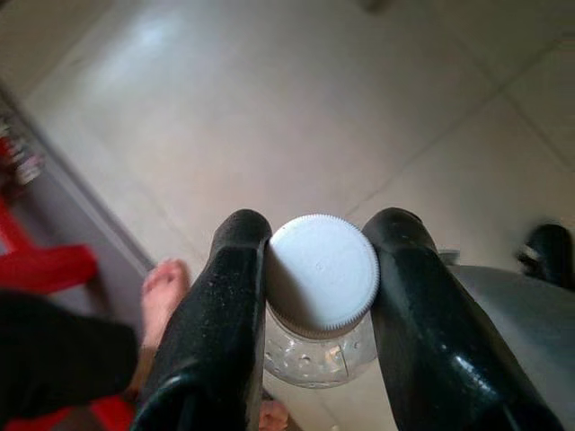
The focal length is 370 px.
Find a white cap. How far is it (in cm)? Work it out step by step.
Pixel: (322, 267)
Edges: (322, 215), (322, 338)
Span in pixels = 338 − 215 = 123 px
Physical span ≈ 2.8 cm
Depth = focal length × physical span ÷ span in pixels = 370 × 2.8 ÷ 123 = 8.4 cm
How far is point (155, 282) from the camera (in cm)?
60.9
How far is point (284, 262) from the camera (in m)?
0.082
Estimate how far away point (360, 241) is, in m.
0.082
